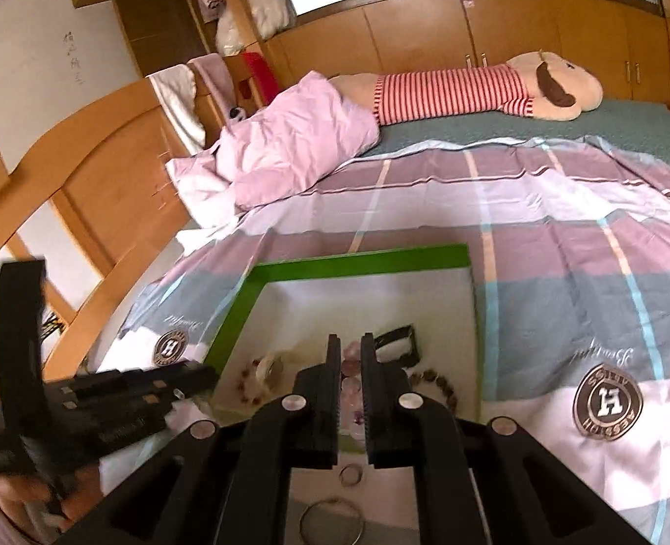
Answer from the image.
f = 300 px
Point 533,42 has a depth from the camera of 27.6 inches.
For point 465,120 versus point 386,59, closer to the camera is point 465,120.
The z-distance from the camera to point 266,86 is 41.3 inches.
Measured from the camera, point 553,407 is 7.7 inches away.
